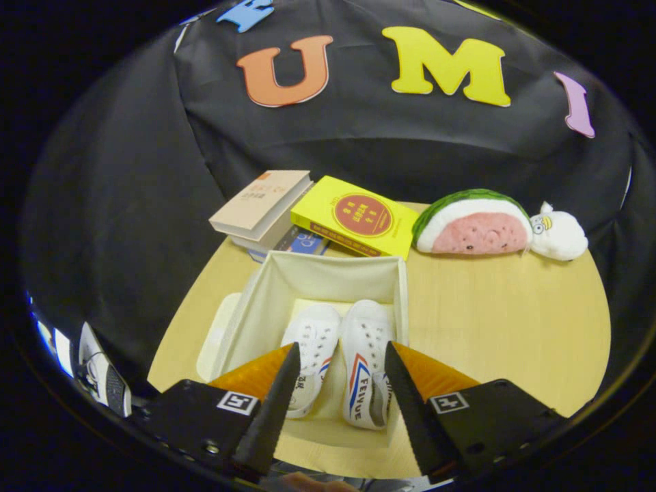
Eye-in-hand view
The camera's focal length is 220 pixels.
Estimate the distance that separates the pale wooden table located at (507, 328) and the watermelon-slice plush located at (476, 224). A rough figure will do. 10 in.
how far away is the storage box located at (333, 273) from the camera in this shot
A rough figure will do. 12 in.
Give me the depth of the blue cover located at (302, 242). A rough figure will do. 19 in.
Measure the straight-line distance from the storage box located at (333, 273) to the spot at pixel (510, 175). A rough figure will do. 25 in.
